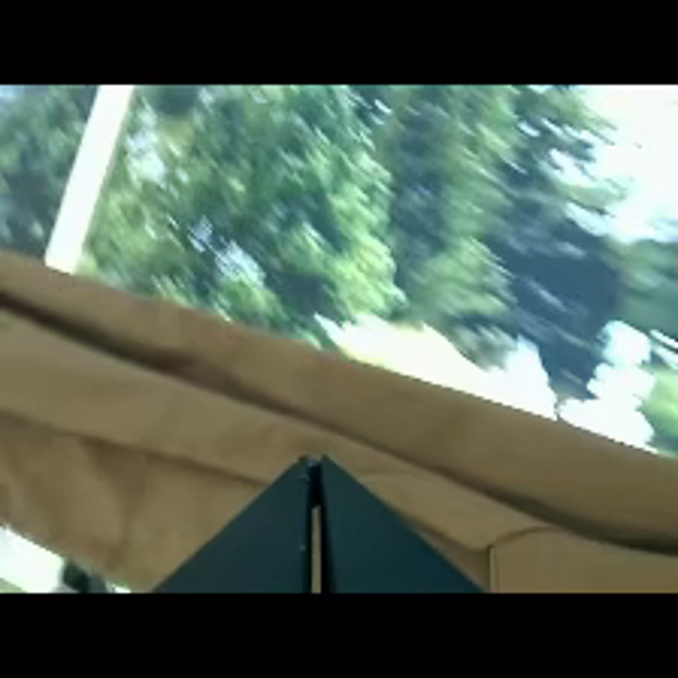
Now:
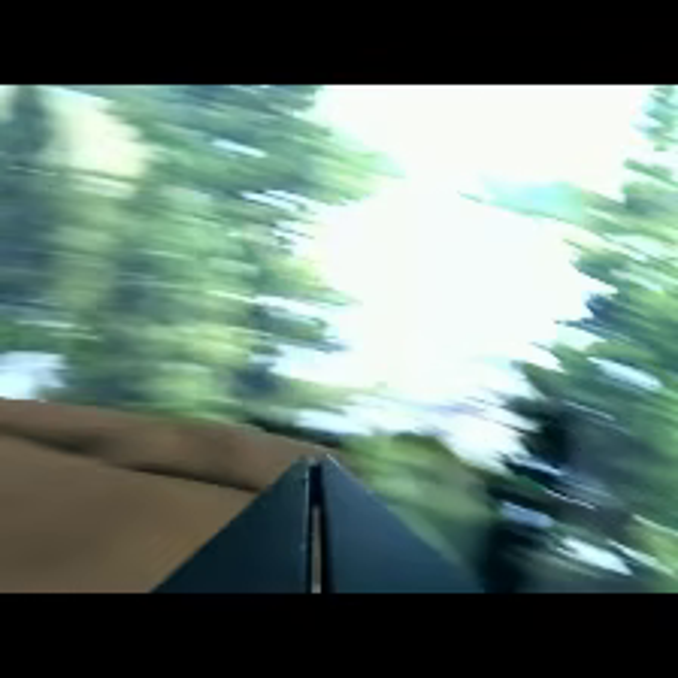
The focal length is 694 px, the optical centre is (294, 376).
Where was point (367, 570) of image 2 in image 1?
on the gripper
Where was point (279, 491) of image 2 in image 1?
on the gripper
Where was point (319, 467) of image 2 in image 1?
on the gripper
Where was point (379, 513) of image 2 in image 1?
on the gripper
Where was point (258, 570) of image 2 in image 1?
on the gripper
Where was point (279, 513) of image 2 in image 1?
on the gripper
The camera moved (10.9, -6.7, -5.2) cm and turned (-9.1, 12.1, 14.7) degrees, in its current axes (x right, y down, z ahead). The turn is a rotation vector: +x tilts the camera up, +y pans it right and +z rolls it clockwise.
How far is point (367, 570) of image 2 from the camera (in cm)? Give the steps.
Match in image 1: it moves with the camera, so can't triangulate
Estimated depth ≈ 13.2 cm
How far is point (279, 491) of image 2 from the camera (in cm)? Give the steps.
Match in image 1: it moves with the camera, so can't triangulate
Estimated depth ≈ 17.1 cm
